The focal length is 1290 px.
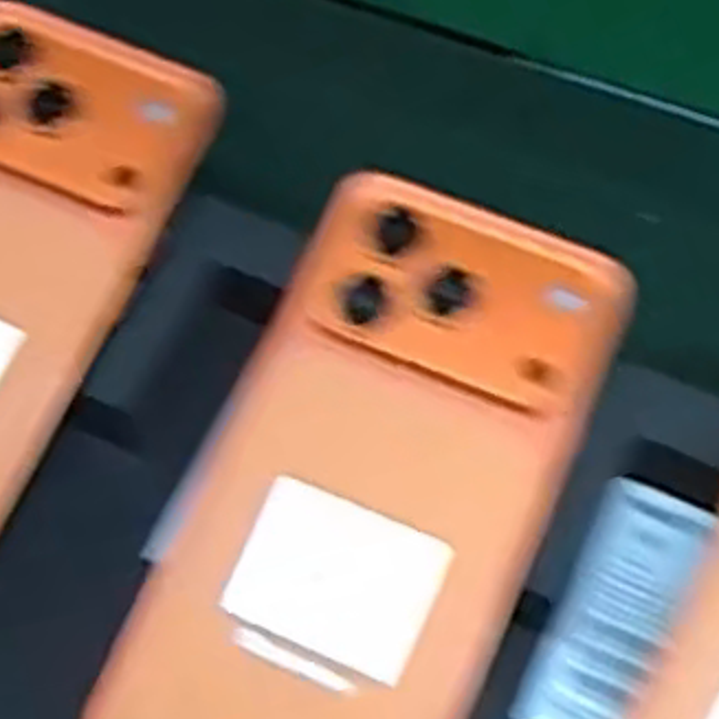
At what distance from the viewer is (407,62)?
0.426 m

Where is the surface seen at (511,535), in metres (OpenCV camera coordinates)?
(0.035, 0.041, 0.303)

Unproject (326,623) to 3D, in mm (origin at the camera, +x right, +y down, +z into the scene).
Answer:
(-8, 61, 296)

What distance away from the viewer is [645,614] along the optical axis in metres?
0.322

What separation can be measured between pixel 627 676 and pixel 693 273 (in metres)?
0.129

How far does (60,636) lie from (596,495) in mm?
139

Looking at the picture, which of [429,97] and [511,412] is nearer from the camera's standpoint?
[511,412]

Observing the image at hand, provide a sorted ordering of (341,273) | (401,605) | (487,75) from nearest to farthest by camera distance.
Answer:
(401,605)
(341,273)
(487,75)

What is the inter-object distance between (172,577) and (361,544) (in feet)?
0.150

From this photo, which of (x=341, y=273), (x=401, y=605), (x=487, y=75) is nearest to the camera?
(x=401, y=605)

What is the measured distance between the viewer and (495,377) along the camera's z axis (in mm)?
317

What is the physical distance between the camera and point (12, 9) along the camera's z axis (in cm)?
35.2

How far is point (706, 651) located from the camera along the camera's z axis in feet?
0.992

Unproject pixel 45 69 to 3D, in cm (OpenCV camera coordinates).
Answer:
(-8.5, -7.8, 34.7)

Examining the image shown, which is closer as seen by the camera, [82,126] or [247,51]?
[82,126]

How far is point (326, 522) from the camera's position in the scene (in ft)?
1.003

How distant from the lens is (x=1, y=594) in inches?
11.99

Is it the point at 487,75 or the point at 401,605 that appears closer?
the point at 401,605

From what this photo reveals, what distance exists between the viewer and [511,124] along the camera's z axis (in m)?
0.407

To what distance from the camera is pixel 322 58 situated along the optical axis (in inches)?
16.96

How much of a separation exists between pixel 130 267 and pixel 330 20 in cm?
14.3

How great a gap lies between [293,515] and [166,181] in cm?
9.5

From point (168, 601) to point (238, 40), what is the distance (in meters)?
0.212
